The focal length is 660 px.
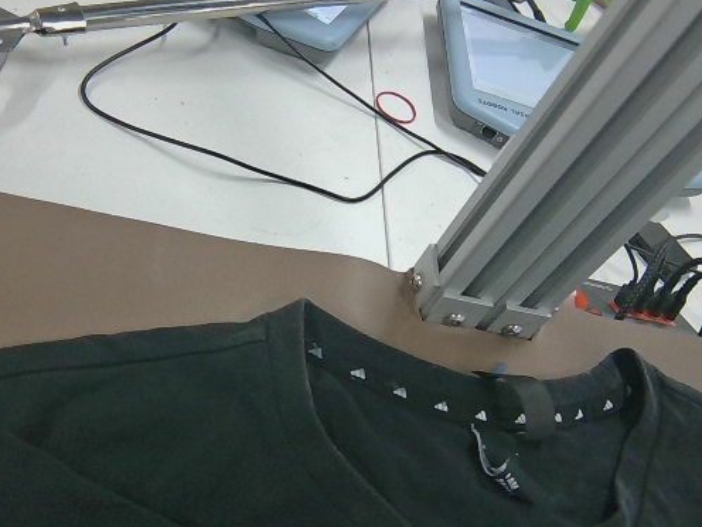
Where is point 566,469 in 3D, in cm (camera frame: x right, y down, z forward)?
(9.9, 9.4, 29.8)

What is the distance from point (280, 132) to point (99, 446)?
1.176 feet

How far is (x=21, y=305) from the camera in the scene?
25.8cm

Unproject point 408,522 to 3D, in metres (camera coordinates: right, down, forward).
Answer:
(0.022, 0.100, 0.252)

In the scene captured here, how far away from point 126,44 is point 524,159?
1.305 ft

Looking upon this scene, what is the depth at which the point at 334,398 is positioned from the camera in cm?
27.5

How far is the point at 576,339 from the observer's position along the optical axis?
0.35 metres

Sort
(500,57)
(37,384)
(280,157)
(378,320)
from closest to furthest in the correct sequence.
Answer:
1. (37,384)
2. (378,320)
3. (280,157)
4. (500,57)

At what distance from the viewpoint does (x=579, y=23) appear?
2.760ft

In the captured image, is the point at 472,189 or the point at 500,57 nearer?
the point at 472,189

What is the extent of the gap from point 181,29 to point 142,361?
1.342 feet

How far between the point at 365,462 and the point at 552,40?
2.121 feet

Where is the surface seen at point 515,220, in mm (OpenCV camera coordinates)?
(67, -18, 269)

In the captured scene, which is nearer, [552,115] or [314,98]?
[552,115]

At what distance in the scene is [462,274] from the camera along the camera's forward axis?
29.7 centimetres

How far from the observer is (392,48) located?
686 millimetres

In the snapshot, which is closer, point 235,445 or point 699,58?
point 699,58

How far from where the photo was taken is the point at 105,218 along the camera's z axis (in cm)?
29.6

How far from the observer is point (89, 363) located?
0.25 meters

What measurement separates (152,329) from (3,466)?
0.245 ft

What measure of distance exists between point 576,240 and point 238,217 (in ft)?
0.86

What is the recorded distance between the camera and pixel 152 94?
518mm

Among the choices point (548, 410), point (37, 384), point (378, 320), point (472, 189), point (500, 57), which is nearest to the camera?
point (37, 384)
